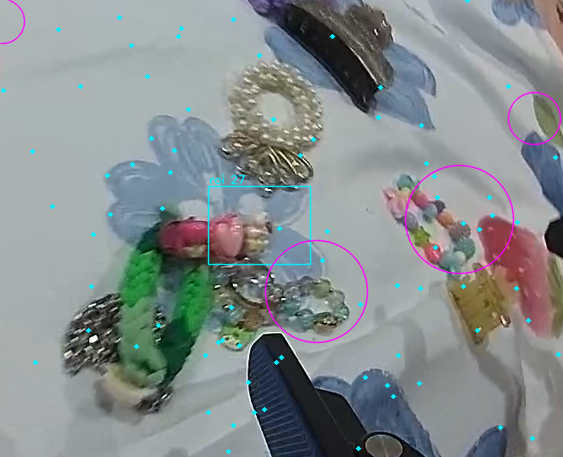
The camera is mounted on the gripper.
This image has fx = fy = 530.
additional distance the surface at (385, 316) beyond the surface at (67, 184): 5.9cm
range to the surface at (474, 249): 34.3cm
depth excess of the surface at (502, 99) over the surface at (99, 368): 35.2cm
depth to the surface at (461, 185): 37.6cm
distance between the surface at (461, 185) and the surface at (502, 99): 21.8cm
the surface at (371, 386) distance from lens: 22.3cm
